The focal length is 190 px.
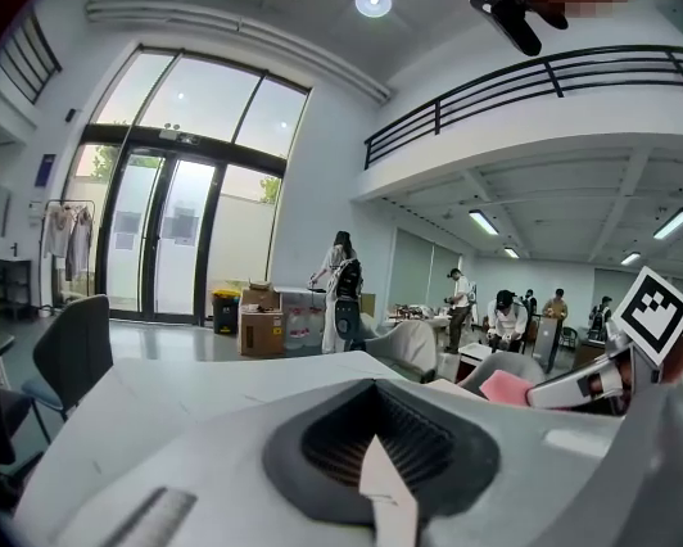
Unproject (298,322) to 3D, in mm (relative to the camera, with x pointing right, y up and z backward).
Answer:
(-525, -590, -2303)

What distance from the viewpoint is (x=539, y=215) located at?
7.280 ft

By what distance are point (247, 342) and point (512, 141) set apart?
125.49 inches

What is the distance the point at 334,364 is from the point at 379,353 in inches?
26.47

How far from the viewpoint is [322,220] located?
9.753 ft

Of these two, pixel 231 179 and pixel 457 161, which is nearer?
pixel 457 161

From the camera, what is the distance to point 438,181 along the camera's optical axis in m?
2.406

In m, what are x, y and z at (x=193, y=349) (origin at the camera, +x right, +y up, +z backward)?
(-1.609, -0.783, -1.783)

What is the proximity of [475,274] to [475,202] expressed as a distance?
11.347 feet

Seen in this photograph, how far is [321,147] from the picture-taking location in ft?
9.404

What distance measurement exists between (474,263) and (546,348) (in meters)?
3.312

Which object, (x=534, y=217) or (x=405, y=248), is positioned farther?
(x=405, y=248)

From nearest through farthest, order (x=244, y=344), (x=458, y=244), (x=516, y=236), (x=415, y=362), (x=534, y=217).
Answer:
(x=415, y=362) < (x=244, y=344) < (x=534, y=217) < (x=516, y=236) < (x=458, y=244)

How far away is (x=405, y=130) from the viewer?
2500mm

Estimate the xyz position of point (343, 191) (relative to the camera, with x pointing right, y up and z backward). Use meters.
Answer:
(0.011, 1.341, -3.096)

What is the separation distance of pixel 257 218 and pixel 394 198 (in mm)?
2328

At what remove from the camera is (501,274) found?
446.0 cm

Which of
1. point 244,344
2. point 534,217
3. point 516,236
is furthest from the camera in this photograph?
point 516,236

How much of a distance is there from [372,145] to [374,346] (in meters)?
3.365

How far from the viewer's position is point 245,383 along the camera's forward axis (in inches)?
14.63

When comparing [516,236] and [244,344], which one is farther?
[516,236]

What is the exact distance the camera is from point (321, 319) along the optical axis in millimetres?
2477

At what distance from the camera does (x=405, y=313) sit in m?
3.971
